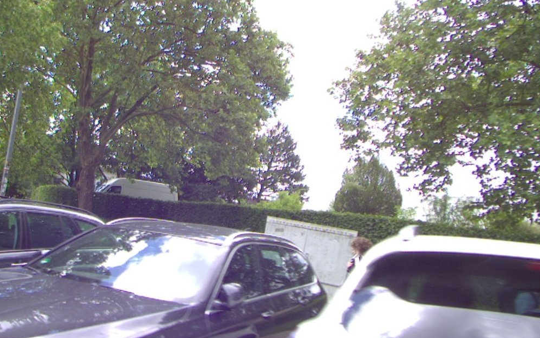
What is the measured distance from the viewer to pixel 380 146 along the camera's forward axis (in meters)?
15.7

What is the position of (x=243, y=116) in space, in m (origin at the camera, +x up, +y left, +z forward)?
(1.51, 0.85, 16.58)

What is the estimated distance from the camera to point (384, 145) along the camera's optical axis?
1566cm

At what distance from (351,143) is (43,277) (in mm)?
15087

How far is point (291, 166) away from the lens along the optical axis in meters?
55.4

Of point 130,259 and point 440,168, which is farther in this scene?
point 440,168

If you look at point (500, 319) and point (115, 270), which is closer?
point (500, 319)

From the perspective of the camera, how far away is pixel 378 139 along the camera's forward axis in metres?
15.8

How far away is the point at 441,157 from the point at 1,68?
10.5 m

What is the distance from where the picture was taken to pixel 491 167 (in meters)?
14.9

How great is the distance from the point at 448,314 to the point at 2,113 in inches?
1218

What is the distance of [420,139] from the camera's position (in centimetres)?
1567

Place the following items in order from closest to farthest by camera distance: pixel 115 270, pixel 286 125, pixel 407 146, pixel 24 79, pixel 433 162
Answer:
pixel 115 270
pixel 24 79
pixel 433 162
pixel 407 146
pixel 286 125

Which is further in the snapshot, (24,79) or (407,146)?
(407,146)

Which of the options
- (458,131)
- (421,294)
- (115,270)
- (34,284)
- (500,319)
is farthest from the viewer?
(458,131)

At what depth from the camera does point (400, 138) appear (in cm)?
1593

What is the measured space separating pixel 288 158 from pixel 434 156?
37.4 m

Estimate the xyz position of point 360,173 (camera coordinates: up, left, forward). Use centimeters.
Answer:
(-36, -545, 3516)

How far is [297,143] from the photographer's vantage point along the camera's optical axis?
52.6 meters

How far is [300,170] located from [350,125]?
36.6m

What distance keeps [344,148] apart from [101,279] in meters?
13.6

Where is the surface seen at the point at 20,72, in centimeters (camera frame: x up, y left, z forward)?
(152, 401, 829)

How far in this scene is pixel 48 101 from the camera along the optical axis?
31048 mm
